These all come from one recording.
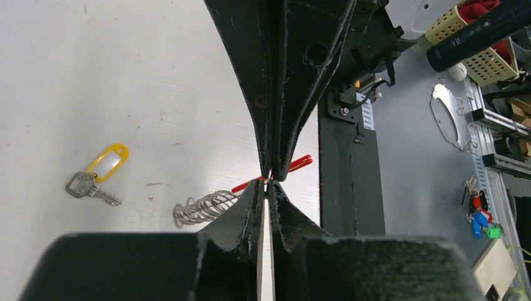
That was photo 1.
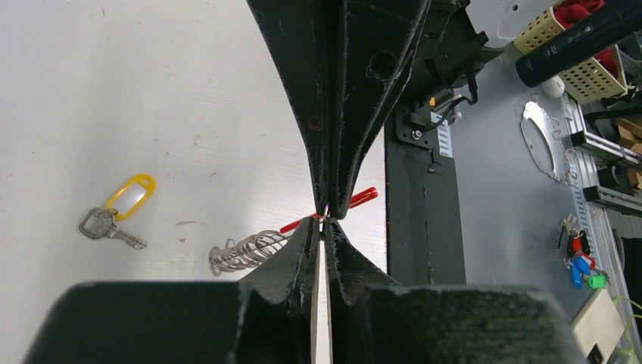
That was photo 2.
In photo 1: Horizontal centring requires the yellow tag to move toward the right.
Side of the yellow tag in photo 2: left.
